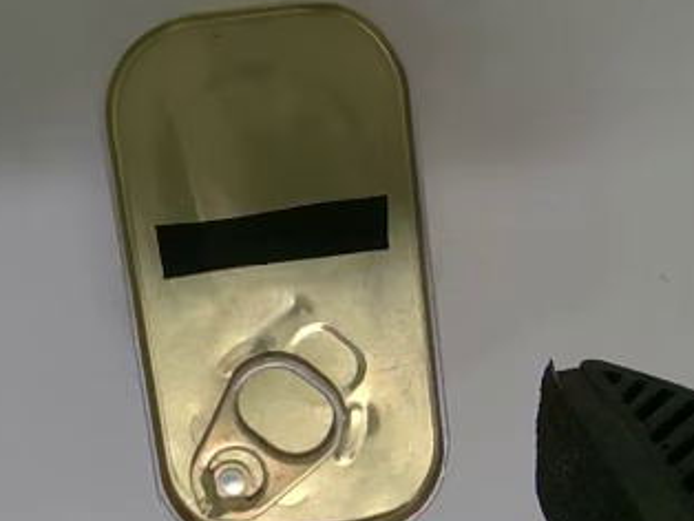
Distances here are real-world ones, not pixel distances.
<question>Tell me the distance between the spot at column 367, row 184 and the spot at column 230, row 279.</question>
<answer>3.1 cm.</answer>
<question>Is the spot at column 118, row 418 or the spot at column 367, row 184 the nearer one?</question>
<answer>The spot at column 367, row 184.</answer>
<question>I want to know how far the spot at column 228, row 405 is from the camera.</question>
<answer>16.4 cm.</answer>
